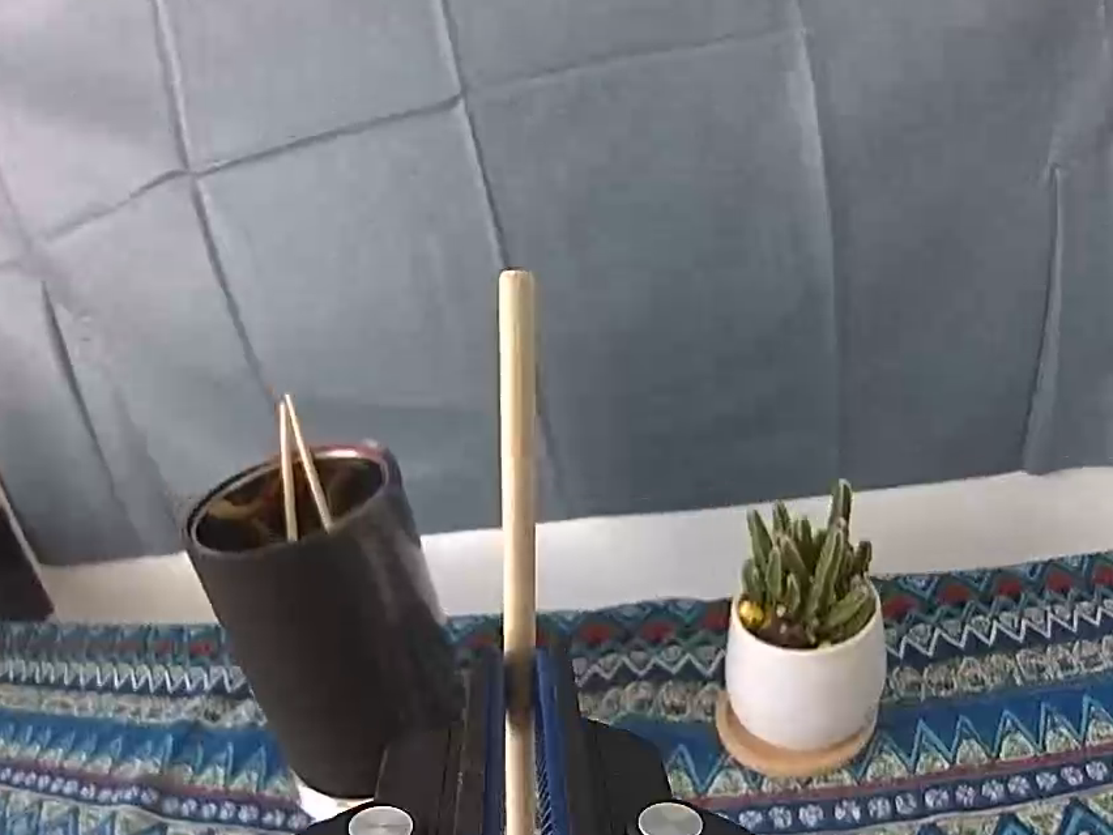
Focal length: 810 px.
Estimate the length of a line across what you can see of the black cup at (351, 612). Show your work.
Physical size ≈ 9.9 cm
Endpoints: (238, 663), (429, 578)
Apparent size = √((429 - 238)² + (663 - 578)²) = 209 px
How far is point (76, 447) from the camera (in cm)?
67.6
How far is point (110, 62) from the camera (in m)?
0.494
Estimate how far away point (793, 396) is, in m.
0.505
